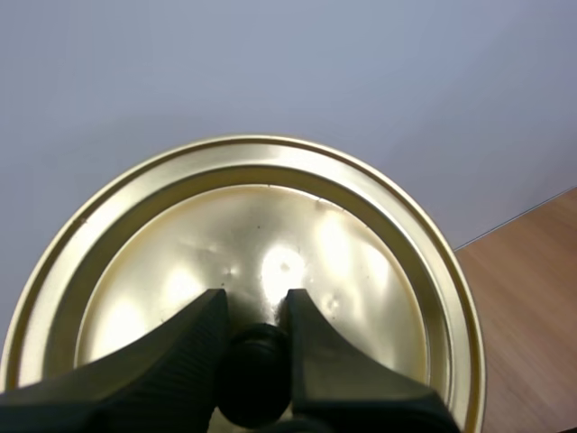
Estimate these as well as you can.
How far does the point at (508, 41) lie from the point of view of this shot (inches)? around 12.1 inches
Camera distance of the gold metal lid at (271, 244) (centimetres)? around 14.2 centimetres
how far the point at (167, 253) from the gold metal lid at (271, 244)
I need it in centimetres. around 4.2 centimetres
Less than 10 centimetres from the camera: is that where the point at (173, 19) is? no
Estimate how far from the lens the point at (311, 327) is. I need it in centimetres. around 9.0 centimetres
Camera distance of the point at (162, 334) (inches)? around 3.4 inches
